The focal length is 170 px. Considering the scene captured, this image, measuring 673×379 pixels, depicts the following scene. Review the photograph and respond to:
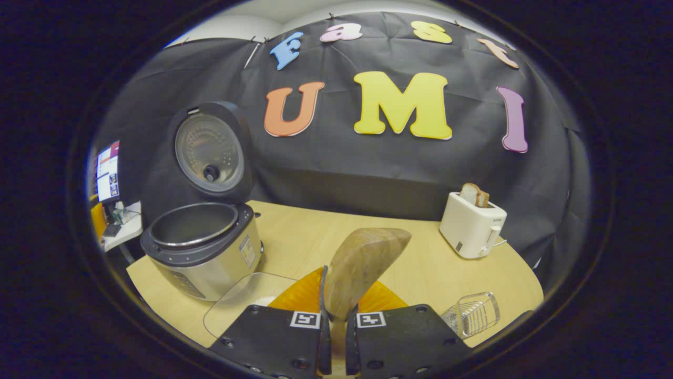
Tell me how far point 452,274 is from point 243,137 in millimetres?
570

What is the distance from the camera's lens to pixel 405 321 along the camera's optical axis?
2.40 inches

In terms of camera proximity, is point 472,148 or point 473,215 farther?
point 472,148

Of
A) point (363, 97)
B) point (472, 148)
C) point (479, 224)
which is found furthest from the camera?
point (363, 97)

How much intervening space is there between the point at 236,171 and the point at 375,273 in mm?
347

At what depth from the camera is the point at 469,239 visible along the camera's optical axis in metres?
0.348

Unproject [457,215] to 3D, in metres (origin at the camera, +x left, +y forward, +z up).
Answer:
(-0.372, 0.424, -0.033)

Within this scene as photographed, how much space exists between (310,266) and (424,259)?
29.5cm

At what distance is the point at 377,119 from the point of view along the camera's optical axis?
1.803 feet

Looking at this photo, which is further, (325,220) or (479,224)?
(325,220)

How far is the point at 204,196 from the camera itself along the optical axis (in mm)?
379

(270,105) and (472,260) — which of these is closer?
(472,260)

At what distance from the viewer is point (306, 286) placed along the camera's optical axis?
10.8 centimetres

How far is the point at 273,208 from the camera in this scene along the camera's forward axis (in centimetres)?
74.8

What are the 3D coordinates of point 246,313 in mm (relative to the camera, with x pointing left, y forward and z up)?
(45, 64, -64)

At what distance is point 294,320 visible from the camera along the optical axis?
65 millimetres

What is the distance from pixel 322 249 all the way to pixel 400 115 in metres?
0.566

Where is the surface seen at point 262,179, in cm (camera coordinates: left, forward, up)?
(37.5, 85.2, 15.3)

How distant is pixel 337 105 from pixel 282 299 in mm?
732

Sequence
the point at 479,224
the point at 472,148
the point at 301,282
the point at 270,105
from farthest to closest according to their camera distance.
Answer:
the point at 270,105
the point at 472,148
the point at 479,224
the point at 301,282

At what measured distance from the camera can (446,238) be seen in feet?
1.556

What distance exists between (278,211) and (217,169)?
1.322 feet

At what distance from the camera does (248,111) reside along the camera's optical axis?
755mm
